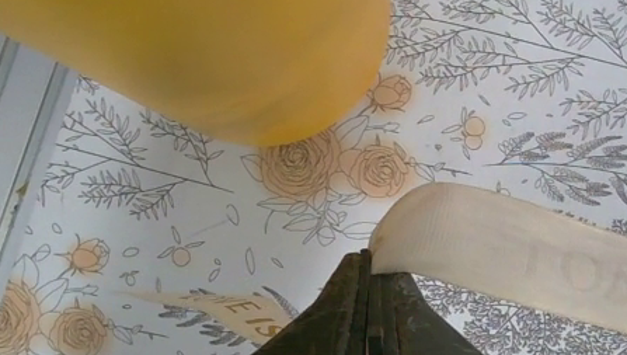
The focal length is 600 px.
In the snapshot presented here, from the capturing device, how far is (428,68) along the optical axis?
29.8cm

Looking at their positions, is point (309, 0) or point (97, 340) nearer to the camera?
point (309, 0)

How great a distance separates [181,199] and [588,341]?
0.216 m

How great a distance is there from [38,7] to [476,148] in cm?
21.4

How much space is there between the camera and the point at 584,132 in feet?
0.943

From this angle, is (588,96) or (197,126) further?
(588,96)

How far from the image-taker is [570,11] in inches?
11.42

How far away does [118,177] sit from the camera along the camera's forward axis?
31.7 centimetres

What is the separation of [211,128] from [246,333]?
0.368 ft

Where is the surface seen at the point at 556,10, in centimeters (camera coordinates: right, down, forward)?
(12.1, -8.4, 29.1)

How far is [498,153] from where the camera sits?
11.52 inches

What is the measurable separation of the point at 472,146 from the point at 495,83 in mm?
34

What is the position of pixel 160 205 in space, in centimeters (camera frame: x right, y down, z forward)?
(-7.5, 1.4, 31.3)

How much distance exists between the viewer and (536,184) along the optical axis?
0.290 meters

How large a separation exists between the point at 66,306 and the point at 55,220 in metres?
0.043

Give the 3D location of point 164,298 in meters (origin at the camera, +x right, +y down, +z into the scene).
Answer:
(-0.073, 0.061, 0.312)

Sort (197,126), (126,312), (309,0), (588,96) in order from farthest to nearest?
(126,312), (588,96), (197,126), (309,0)

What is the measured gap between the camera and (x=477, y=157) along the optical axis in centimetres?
29.4

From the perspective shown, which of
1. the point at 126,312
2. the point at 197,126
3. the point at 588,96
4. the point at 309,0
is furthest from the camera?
the point at 126,312

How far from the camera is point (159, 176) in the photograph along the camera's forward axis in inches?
12.36

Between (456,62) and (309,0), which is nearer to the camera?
(309,0)

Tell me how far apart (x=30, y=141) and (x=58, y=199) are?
3.7cm

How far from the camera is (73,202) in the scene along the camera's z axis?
319mm
